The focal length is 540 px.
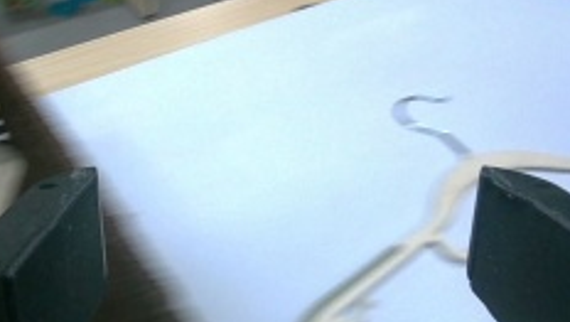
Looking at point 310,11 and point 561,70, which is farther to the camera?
point 310,11

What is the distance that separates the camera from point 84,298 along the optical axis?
0.09 meters

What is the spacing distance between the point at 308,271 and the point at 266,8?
371 millimetres

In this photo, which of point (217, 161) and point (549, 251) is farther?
point (217, 161)

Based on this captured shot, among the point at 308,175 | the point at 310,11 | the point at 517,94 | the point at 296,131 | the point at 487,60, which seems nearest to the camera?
the point at 308,175

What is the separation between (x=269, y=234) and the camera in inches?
13.41

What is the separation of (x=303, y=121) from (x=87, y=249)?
0.35 metres

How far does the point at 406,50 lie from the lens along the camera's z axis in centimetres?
52.2

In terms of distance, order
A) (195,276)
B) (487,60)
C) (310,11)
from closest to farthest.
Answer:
(195,276) → (487,60) → (310,11)

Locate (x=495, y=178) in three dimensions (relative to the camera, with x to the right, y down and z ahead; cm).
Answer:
(3.7, 0.3, 9.8)

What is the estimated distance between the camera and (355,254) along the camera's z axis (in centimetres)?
33.4

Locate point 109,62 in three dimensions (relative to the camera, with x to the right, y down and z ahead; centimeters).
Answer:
(-17.1, -9.6, 50.7)

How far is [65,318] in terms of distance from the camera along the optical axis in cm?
7.9

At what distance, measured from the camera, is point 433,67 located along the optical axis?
500mm

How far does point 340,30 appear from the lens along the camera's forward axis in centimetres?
54.1

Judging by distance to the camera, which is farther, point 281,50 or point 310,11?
point 310,11

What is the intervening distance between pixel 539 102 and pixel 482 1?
0.18 m

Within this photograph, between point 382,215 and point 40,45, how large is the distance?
1.64 m

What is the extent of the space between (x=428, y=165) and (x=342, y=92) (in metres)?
0.10

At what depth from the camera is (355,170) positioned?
391 mm

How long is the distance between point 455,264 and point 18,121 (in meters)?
0.27

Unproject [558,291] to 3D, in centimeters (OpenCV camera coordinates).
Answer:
(4.0, 1.9, 8.1)

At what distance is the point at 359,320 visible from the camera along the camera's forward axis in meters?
0.30
